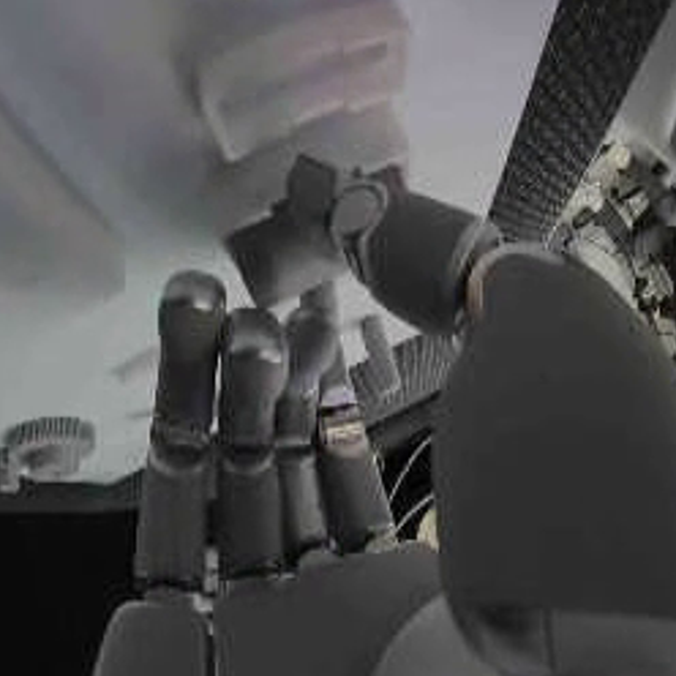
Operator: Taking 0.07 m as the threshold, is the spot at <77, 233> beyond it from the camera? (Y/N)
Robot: Y.
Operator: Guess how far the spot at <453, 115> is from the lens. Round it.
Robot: 13 cm.
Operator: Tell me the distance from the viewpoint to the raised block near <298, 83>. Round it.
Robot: 9 cm.
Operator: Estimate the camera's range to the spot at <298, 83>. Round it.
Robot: 9 cm.
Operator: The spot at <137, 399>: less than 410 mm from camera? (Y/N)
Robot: Y.
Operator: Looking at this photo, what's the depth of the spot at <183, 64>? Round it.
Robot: 8 cm.
